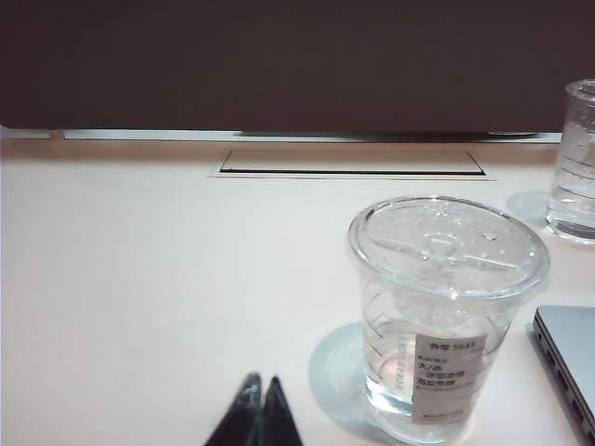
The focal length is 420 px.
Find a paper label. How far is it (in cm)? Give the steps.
Pixel: (447, 361)
Edge pixels: (414, 377), (475, 381)
Size in the image = sqrt((475 - 414)**2 + (381 - 377)**2) = 61 px
True size ~ 3.2 cm
Distance from the camera = focal length * true size / size in the image = 420 * 3.2 / 61 = 22.0 cm
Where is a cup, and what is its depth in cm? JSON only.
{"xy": [449, 267], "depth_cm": 19.4}
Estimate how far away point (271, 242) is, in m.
0.451
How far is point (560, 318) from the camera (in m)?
0.313
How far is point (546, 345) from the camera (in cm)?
30.2
